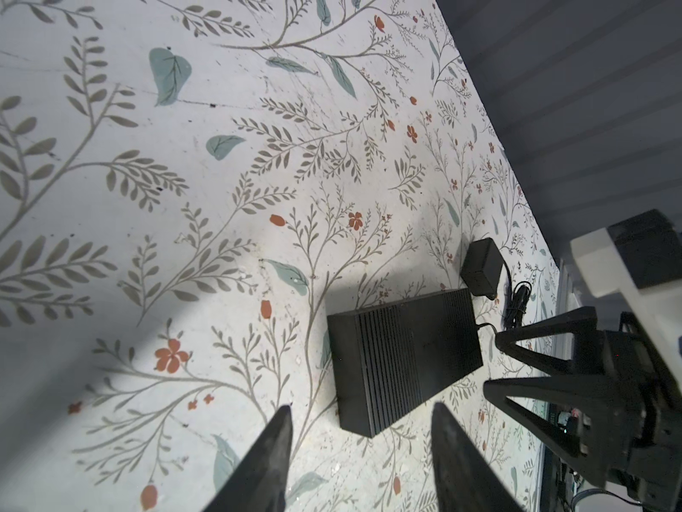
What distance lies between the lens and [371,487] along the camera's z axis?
187 mm

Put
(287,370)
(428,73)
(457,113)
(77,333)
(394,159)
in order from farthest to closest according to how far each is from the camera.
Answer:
(457,113)
(428,73)
(394,159)
(287,370)
(77,333)

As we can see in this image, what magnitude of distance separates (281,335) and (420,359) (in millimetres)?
97

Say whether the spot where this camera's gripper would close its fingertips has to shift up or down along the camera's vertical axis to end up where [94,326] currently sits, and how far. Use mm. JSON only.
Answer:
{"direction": "up", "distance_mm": 25}

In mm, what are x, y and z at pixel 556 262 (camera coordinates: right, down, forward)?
(427, 12, 538)

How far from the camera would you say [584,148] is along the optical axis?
16.27 inches

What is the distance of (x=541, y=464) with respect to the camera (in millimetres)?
342

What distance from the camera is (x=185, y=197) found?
15.1 centimetres

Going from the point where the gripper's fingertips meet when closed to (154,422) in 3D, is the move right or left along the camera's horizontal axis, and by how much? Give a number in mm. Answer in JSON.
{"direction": "left", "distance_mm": 85}

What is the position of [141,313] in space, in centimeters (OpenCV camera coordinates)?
(-8.6, 2.3, 13.2)

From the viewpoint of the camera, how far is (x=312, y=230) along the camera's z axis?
0.19 metres

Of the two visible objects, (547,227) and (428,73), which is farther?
(547,227)

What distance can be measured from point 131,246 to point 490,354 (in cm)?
33.0

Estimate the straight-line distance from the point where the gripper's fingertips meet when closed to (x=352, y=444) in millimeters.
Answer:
109

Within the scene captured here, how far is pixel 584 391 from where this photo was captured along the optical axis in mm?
165

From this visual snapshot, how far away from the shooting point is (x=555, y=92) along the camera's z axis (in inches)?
15.48

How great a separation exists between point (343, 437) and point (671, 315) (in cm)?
19.9

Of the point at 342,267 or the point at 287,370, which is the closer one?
the point at 287,370

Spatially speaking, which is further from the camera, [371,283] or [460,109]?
[460,109]

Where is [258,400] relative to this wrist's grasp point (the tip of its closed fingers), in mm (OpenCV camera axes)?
(-49, 20, 61)

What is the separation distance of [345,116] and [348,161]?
0.04 m

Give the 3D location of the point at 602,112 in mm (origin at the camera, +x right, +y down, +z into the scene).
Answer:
(370, -188, 378)

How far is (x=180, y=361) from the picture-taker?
0.451 feet

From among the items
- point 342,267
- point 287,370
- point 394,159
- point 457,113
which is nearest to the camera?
point 287,370

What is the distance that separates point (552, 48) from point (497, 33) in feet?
0.25

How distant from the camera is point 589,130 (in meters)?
0.40
